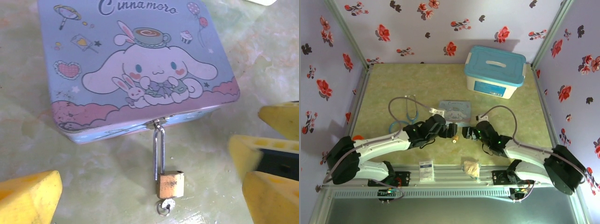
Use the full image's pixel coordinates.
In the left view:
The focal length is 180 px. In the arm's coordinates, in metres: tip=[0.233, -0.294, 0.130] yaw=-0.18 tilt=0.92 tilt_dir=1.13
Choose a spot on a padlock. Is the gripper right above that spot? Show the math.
Padlock: at (170, 184)
Spot straight below the gripper: (118, 175)
Offset right in the picture ≈ 0.054 m
Offset up in the picture ≈ -0.008 m
Picture right, in the arm's axes = (cos(yaw), sin(yaw)) = (cos(-0.18), sin(-0.18)) = (0.984, -0.179)
Picture up, in the arm's axes = (-sin(yaw), cos(yaw)) = (0.179, 0.984)
Move = offset right · picture right + offset up · picture up = 0.054 · (0.984, -0.179) + (-0.008) · (0.179, 0.984) = (0.052, -0.018) m
Target = tip + move = (0.233, -0.294) + (0.052, -0.018) = (0.285, -0.312) m
Distance to move = √(0.052² + (-0.018)²) = 0.055 m
Lined up (within 0.02 m)? 0.055 ≥ 0.02, so no
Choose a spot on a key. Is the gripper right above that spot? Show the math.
Key: at (166, 206)
Spot straight below the gripper: (118, 175)
Offset right in the picture ≈ 0.056 m
Offset up in the picture ≈ -0.032 m
Picture right, in the arm's axes = (cos(yaw), sin(yaw)) = (cos(-0.18), sin(-0.18)) = (0.984, -0.179)
Picture up, in the arm's axes = (-sin(yaw), cos(yaw)) = (0.179, 0.984)
Move = offset right · picture right + offset up · picture up = 0.056 · (0.984, -0.179) + (-0.032) · (0.179, 0.984) = (0.049, -0.042) m
Target = tip + move = (0.233, -0.294) + (0.049, -0.042) = (0.282, -0.336) m
Distance to move = √(0.049² + (-0.042)²) = 0.065 m
Lined up (within 0.02 m)? 0.065 ≥ 0.02, so no
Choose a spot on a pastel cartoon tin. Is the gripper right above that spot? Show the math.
Pastel cartoon tin: at (140, 65)
Spot straight below the gripper: (118, 175)
Offset right in the picture ≈ 0.002 m
Offset up in the picture ≈ 0.090 m
Picture right, in the arm's axes = (cos(yaw), sin(yaw)) = (cos(-0.18), sin(-0.18)) = (0.984, -0.179)
Picture up, in the arm's axes = (-sin(yaw), cos(yaw)) = (0.179, 0.984)
Move = offset right · picture right + offset up · picture up = 0.002 · (0.984, -0.179) + 0.090 · (0.179, 0.984) = (0.018, 0.088) m
Target = tip + move = (0.233, -0.294) + (0.018, 0.088) = (0.251, -0.206) m
Distance to move = √(0.018² + 0.088²) = 0.090 m
Lined up (within 0.02 m)? 0.090 ≥ 0.02, so no
